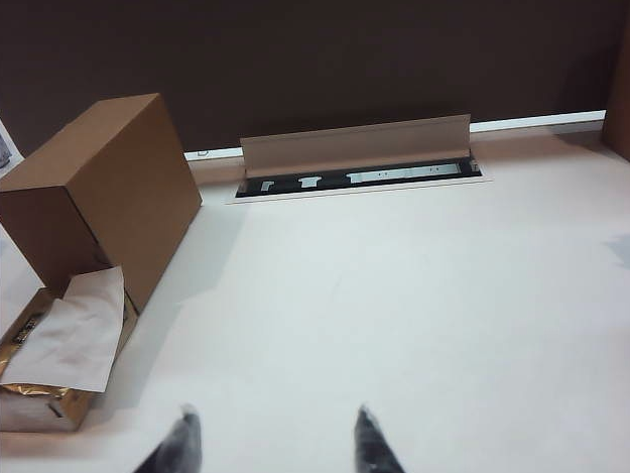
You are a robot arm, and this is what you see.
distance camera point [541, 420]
approximately 0.364m

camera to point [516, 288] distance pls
approximately 0.482m

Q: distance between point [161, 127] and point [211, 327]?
approximately 0.274m

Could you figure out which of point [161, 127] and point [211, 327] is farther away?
point [161, 127]

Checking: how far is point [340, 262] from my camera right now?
approximately 0.556m

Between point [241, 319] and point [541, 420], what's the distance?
approximately 0.301m

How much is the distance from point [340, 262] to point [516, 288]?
approximately 0.198m

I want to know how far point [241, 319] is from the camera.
approximately 0.503m

